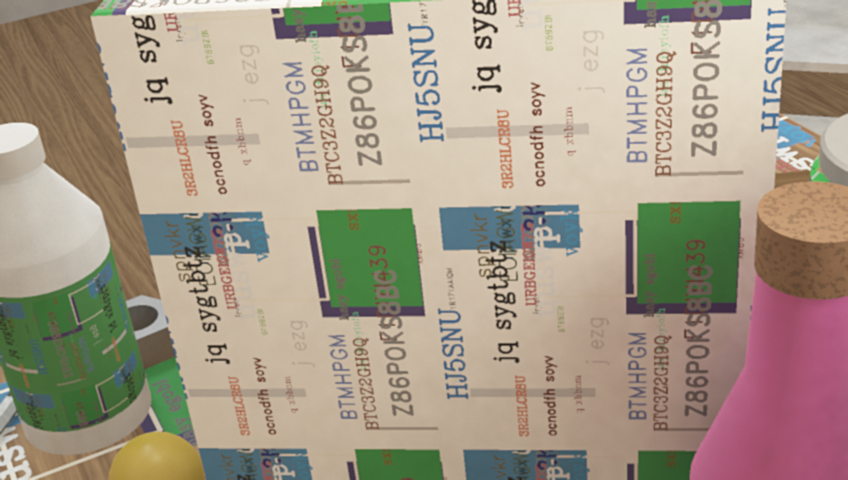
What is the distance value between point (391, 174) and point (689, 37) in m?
0.092

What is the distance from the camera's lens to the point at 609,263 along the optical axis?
37.0 centimetres

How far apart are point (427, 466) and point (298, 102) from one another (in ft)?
0.457

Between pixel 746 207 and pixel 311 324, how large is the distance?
5.43 inches

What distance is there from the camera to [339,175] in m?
0.364

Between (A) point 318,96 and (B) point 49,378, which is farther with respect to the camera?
(B) point 49,378

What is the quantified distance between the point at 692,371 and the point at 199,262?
156mm

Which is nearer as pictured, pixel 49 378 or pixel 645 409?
pixel 645 409

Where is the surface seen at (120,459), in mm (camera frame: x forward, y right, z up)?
(555, -135, -97)

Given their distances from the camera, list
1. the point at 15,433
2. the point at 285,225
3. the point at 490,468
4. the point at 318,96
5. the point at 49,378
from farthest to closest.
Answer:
the point at 15,433, the point at 49,378, the point at 490,468, the point at 285,225, the point at 318,96

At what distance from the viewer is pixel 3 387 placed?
0.673 metres

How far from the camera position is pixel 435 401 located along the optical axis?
40.6cm

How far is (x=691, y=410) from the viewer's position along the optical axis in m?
0.396

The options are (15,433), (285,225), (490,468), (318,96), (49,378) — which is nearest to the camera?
(318,96)

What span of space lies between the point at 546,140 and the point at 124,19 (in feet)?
0.398

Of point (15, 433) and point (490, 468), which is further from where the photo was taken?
point (15, 433)

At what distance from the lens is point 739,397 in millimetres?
350

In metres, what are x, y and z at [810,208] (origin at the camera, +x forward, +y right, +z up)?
(0.320, 0.099, 0.008)

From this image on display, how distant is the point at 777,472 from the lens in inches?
13.40

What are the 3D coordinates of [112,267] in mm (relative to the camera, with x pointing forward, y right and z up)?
(600, -149, -13)

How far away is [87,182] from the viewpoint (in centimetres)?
239.9

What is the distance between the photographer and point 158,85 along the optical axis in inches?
13.95

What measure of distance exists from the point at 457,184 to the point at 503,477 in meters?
0.114
